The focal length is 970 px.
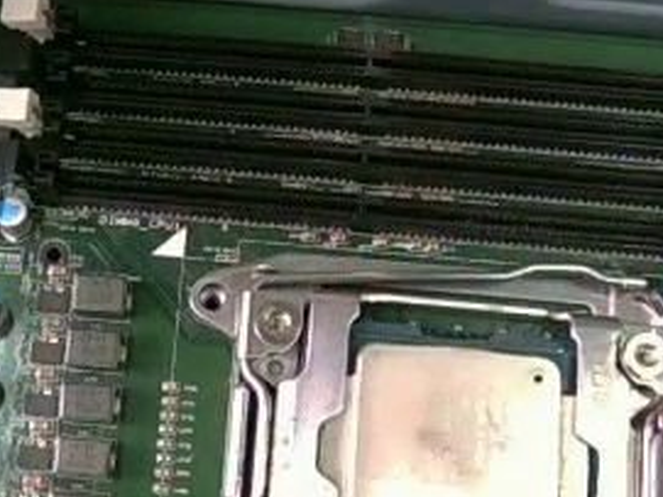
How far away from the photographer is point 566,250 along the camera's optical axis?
0.655ft

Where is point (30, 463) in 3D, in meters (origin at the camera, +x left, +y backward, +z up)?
(0.057, -0.175, -0.041)

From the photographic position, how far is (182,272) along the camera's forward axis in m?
0.189

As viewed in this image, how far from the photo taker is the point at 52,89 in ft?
0.603

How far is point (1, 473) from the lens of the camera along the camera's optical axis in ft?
0.574

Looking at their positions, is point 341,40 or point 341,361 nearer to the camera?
point 341,361

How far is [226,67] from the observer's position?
19.7 cm

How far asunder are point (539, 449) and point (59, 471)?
88mm

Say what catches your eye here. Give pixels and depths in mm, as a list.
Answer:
- cpu cover (451,297): 191 mm

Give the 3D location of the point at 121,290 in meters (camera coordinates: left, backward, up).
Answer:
(0.040, -0.180, -0.008)

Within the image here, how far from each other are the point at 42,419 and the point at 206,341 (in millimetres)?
35

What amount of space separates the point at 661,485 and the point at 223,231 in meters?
0.094

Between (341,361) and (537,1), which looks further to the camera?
(537,1)

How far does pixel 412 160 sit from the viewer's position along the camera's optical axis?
0.197m

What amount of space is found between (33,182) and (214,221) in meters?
0.036

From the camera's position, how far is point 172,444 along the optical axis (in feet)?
0.592

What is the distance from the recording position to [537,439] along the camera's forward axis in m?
0.182

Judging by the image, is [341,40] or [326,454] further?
[341,40]
